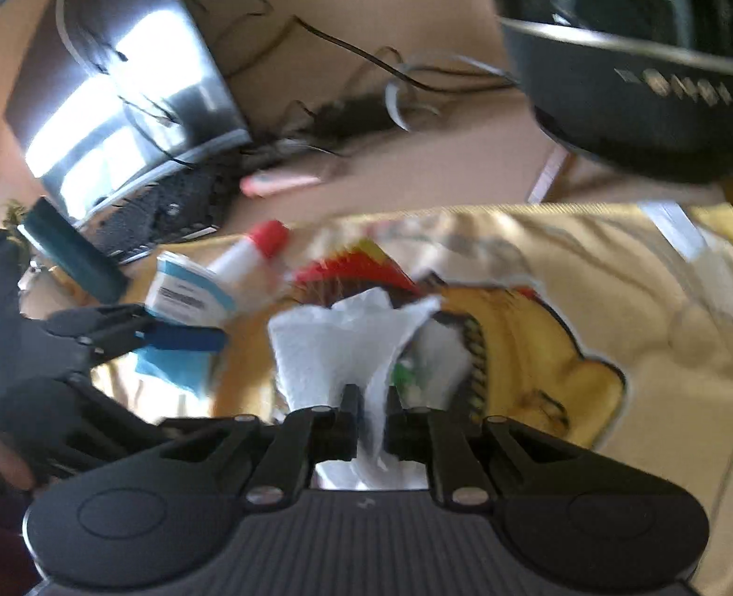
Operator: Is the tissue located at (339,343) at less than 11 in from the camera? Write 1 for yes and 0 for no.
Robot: 1
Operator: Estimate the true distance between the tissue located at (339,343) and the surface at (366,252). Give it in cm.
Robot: About 6.2 cm, straight-line.
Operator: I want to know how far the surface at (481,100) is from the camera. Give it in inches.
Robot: It's roughly 15.2 in from the lens.
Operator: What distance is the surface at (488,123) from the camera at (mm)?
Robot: About 348 mm from the camera.
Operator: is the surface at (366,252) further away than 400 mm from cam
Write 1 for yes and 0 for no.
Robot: 0
